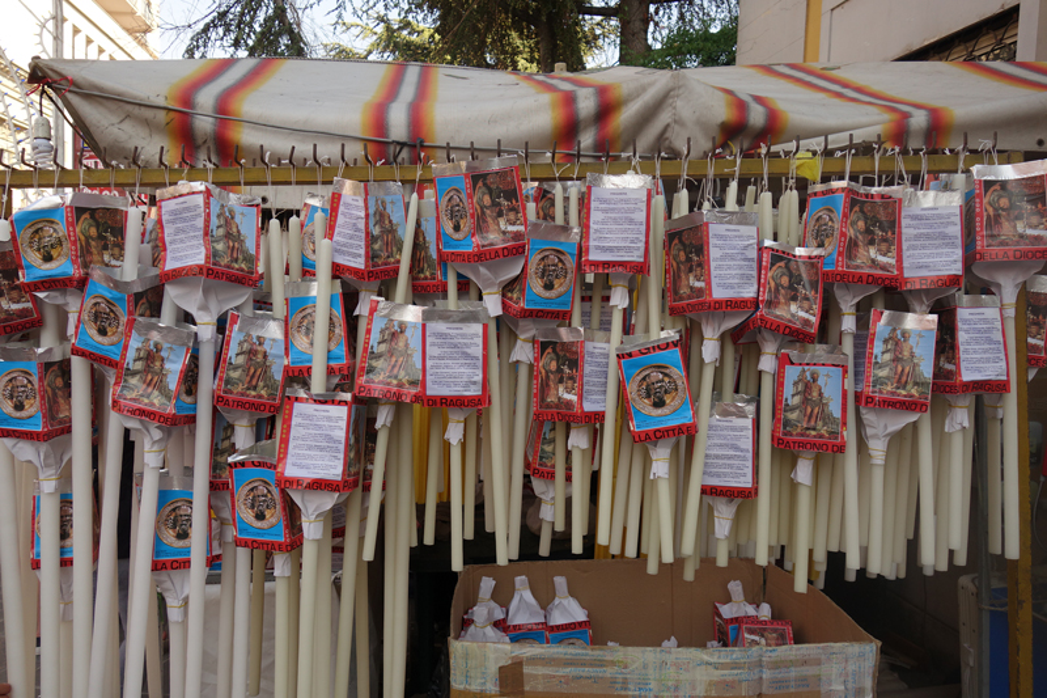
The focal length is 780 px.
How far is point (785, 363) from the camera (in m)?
1.147
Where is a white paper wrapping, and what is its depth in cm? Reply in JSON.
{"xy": [206, 300], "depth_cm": 112.3}
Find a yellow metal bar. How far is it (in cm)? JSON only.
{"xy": [1026, 538], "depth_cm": 129.9}
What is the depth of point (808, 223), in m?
1.167
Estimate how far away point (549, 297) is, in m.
1.147
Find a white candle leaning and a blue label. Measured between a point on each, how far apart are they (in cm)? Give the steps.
White candle leaning: pixel (297, 245), depth ≈ 118.0 cm
Blue label: pixel (102, 321), depth ≈ 113.3 cm
Difference across the image ≈ 29.3 cm
Depth difference = 118.0 − 113.3 = 4.7 cm
Straight-line distance = √(difference across the image² + depth difference²) = √(29.3² + 4.7²) = 29.7 cm
